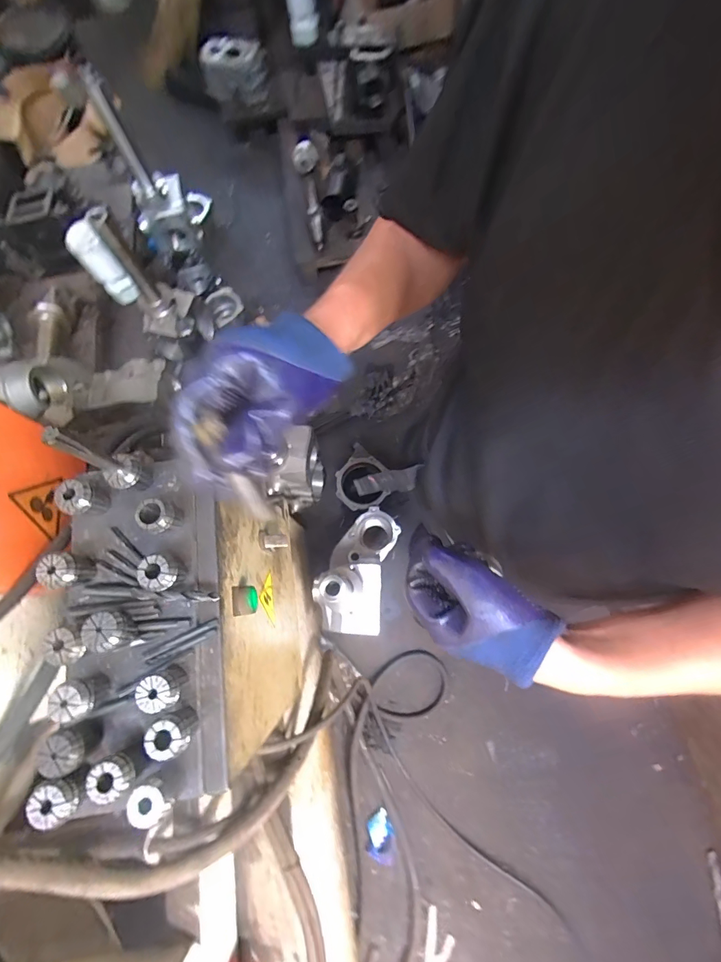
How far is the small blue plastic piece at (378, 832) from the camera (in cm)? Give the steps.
Endpoints: (380, 806), (381, 864)
True size ~ 16.8 cm
Apparent size = sqrt((381 - 380)**2 + (864 - 806)**2) = 58 px
Focal length ~ 400 px
Distance = focal length * true size / apparent size = 400 * 16.8 / 58 = 115.9 cm
